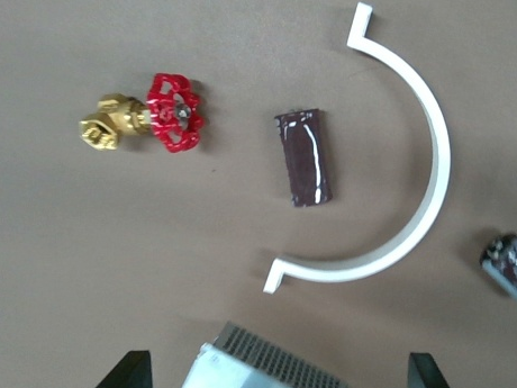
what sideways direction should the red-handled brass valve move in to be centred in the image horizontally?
Right.
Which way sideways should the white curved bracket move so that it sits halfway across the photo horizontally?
Left.
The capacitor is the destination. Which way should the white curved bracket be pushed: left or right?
Left.
